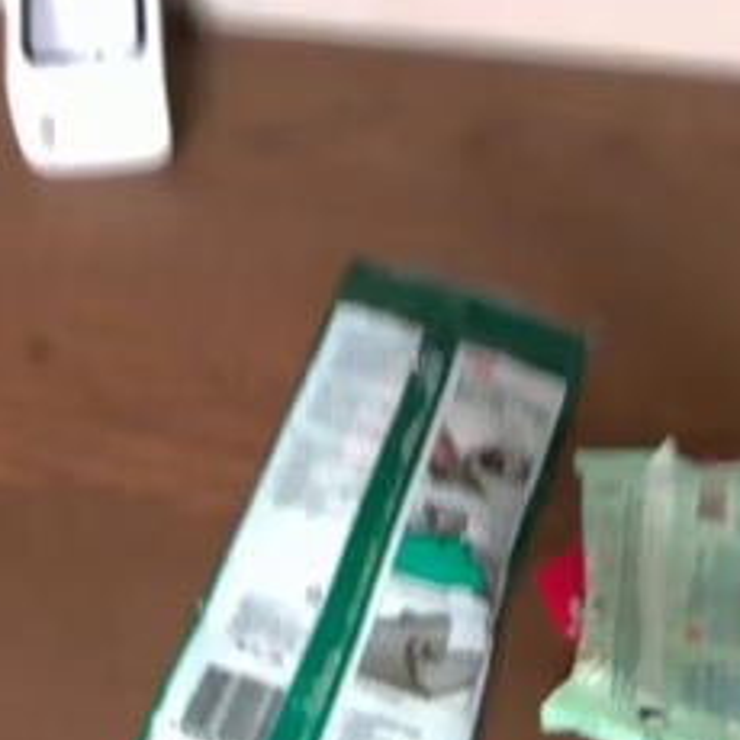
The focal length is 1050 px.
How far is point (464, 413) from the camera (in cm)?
53.1
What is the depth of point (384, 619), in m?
0.460
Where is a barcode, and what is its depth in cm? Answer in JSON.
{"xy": [233, 706], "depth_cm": 44.0}
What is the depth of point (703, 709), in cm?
39.7
